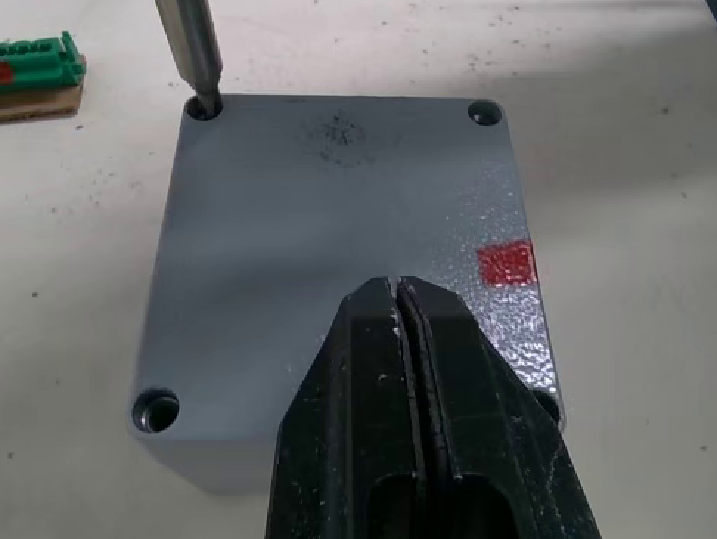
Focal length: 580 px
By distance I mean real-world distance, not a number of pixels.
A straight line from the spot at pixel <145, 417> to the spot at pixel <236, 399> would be 1.5 centimeters long.
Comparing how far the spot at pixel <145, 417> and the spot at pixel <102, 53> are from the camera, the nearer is the spot at pixel <145, 417>.
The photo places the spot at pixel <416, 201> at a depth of 11.5 centimeters.
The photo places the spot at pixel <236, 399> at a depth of 9.3 centimeters.
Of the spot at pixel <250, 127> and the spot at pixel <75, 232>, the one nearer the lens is the spot at pixel <250, 127>.
